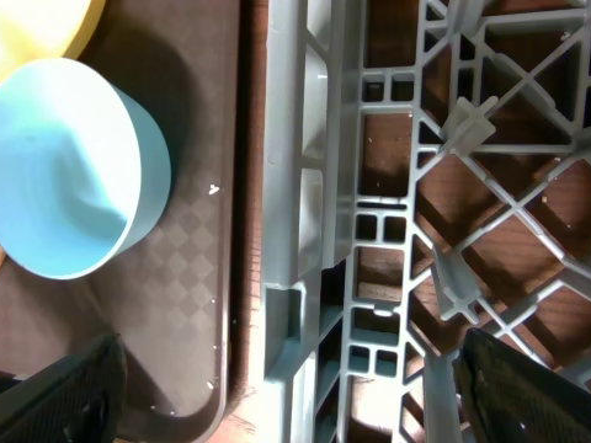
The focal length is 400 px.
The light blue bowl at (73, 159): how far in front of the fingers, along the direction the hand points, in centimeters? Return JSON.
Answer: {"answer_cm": 18.8}
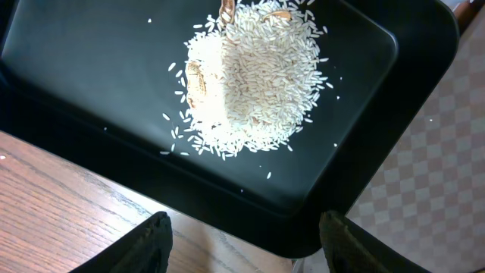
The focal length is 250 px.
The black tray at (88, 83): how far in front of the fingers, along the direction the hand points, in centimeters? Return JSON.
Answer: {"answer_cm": 10.4}
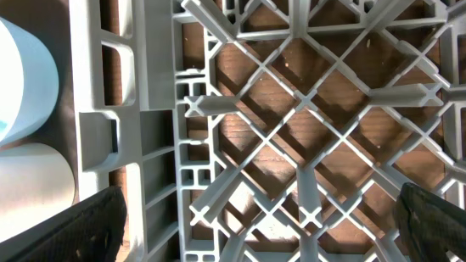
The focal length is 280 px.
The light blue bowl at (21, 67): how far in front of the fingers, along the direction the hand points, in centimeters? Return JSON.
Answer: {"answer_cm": 11.9}
